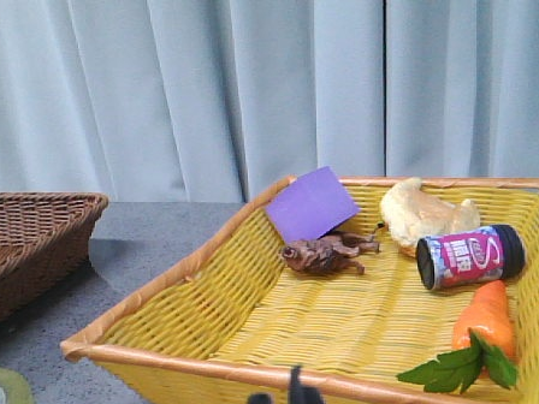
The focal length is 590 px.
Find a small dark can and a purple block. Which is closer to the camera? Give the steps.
Small dark can: at (487, 253), depth ≈ 50.2 cm
Purple block: at (314, 203), depth ≈ 57.8 cm
Compare the depths: 50.2 < 57.8
Closer: small dark can
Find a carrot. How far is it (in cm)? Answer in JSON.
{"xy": [485, 315], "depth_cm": 39.8}
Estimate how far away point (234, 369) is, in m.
0.321
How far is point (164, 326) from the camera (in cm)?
42.6
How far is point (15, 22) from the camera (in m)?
0.804
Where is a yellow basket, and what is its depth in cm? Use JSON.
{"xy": [214, 333], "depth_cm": 46.5}
